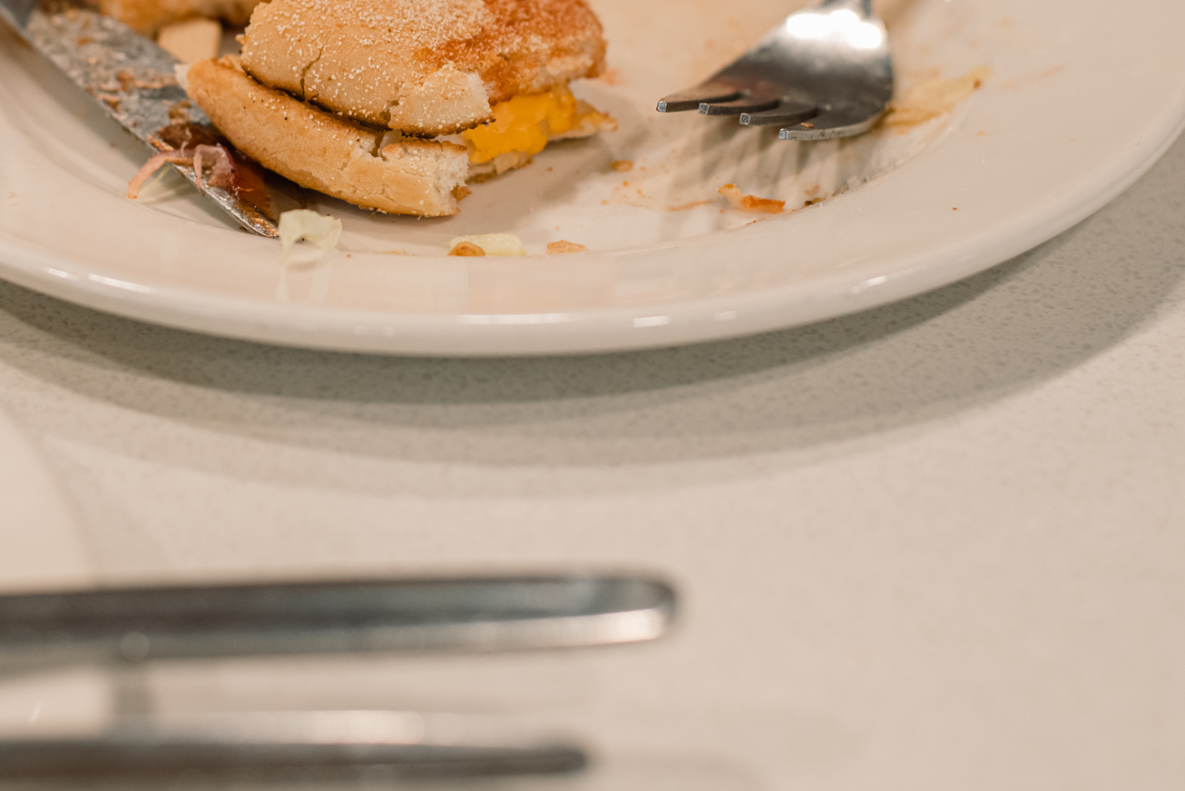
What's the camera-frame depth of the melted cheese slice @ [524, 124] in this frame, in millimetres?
The camera is 386 mm from the melted cheese slice @ [524, 124].
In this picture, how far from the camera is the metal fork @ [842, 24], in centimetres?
The depth is 42.1 cm.
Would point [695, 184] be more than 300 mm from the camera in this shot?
yes
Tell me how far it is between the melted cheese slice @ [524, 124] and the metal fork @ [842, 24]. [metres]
roughly 0.077 m
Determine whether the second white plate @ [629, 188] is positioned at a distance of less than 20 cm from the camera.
no
